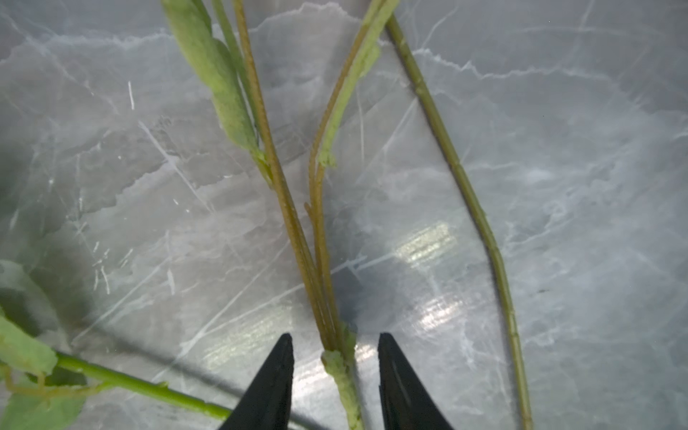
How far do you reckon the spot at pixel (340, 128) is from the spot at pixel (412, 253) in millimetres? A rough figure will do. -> about 61 mm
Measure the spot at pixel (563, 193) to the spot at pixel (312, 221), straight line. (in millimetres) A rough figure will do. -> about 108 mm
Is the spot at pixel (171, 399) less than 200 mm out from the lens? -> yes
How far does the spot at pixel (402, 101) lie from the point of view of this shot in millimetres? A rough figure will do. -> about 104 mm
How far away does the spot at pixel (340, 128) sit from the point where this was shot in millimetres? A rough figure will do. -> about 106 mm
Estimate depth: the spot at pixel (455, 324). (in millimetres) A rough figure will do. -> about 109 mm
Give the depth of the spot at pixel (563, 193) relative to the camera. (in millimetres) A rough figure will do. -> about 102 mm
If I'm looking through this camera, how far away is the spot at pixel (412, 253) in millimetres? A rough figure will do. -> about 108 mm
